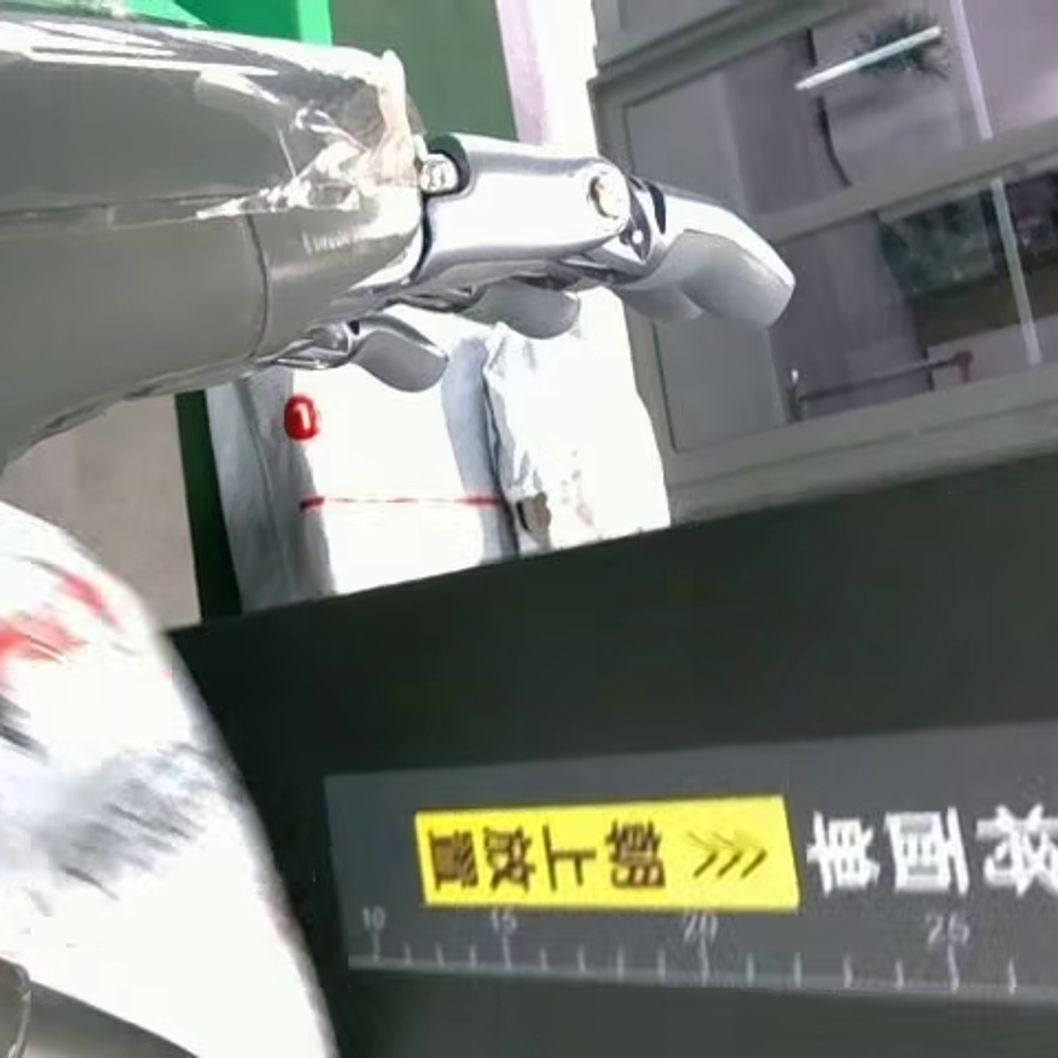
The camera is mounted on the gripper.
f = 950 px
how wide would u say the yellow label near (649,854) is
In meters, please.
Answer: 0.023 meters
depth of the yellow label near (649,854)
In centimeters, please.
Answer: 20.3 centimeters
